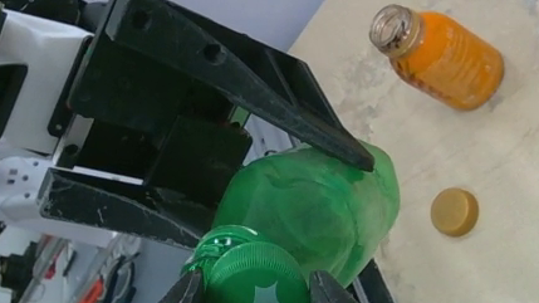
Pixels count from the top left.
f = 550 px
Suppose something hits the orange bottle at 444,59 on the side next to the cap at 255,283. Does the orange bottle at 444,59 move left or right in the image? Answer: right
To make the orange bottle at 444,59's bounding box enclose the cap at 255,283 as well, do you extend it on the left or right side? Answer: left
